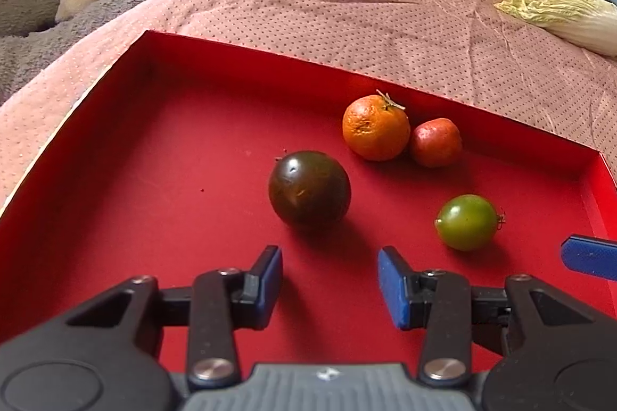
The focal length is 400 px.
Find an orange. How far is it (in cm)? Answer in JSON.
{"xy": [375, 125], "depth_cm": 21.2}
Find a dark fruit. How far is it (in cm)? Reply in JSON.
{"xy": [307, 185], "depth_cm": 16.8}
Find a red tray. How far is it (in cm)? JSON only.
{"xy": [153, 176], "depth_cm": 18.8}
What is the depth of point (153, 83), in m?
0.23
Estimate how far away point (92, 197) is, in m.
0.17
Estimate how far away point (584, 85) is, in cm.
37.1
